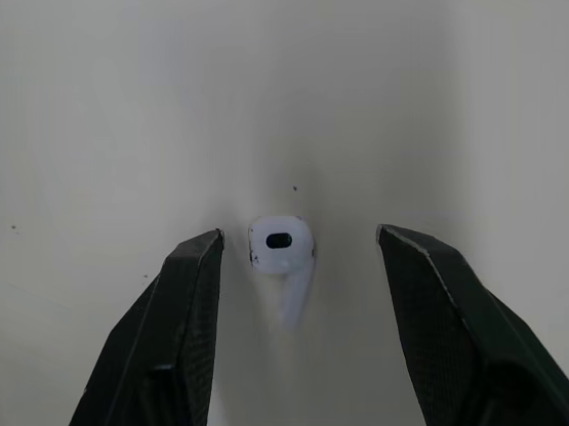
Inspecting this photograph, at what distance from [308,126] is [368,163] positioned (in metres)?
0.02

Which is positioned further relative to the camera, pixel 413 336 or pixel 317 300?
pixel 317 300

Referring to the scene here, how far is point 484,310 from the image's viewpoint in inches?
2.59

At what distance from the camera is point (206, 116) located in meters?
0.10

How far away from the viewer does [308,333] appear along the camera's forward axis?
114 millimetres

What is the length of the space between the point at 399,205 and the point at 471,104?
1.34 inches

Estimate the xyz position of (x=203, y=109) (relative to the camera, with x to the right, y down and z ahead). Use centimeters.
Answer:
(-2.2, -2.8, 10.5)

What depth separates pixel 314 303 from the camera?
0.370 feet

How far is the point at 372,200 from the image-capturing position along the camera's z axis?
11.0 centimetres

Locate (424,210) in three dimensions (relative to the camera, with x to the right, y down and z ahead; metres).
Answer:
(0.039, -0.001, 0.112)

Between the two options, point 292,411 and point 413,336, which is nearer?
point 413,336

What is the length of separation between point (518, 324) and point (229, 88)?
0.08 metres

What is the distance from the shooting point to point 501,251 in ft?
0.39

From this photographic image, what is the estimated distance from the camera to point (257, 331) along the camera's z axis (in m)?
0.11

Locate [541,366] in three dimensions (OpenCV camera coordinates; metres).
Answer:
(0.040, 0.024, 0.063)

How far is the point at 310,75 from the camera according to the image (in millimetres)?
105

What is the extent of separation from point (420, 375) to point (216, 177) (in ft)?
0.22

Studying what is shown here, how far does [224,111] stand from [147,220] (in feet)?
0.12

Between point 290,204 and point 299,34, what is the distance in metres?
0.04

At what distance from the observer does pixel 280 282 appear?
0.368ft
